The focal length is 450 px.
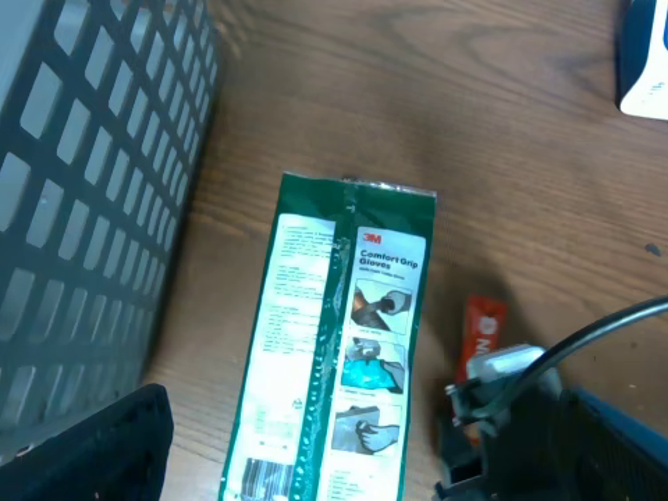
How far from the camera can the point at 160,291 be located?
34.6 centimetres

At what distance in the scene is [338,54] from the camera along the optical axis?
0.444 metres

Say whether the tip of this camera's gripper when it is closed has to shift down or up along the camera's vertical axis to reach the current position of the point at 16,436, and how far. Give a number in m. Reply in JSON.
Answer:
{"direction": "down", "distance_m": 0.043}

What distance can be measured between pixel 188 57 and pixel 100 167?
0.416ft

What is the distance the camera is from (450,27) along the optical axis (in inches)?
17.86

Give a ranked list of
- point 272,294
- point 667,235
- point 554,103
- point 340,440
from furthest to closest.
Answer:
1. point 554,103
2. point 667,235
3. point 272,294
4. point 340,440

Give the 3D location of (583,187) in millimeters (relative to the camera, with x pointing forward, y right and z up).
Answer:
(411, 235, 59)

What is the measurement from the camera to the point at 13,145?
15.4 cm

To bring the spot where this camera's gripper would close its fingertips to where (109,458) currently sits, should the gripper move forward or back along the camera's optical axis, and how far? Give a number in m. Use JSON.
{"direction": "back", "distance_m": 0.017}

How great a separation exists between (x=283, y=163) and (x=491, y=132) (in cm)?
20.0

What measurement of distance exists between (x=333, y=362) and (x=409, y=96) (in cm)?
25.9

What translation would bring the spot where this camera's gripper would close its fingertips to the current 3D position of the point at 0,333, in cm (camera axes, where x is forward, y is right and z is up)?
(7.2, -12.4, 0.4)

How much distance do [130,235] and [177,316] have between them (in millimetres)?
132

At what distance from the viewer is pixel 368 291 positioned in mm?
370

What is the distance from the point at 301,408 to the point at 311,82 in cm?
29.6

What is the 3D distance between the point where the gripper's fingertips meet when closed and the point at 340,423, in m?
0.269

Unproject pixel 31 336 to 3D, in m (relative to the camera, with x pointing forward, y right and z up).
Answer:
(0.188, -0.122, -0.035)

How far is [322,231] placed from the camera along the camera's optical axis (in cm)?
38.6

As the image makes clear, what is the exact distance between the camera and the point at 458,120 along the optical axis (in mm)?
427

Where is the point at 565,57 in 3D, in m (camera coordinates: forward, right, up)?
(0.446, 0.237, 0.197)

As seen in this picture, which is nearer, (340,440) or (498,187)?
(340,440)

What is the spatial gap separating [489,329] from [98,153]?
11.80 inches

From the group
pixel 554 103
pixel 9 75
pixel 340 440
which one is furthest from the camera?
pixel 554 103

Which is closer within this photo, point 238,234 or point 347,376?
point 347,376

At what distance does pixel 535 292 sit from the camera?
38.6cm

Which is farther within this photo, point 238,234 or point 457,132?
point 457,132

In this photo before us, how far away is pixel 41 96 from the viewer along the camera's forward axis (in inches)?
6.43
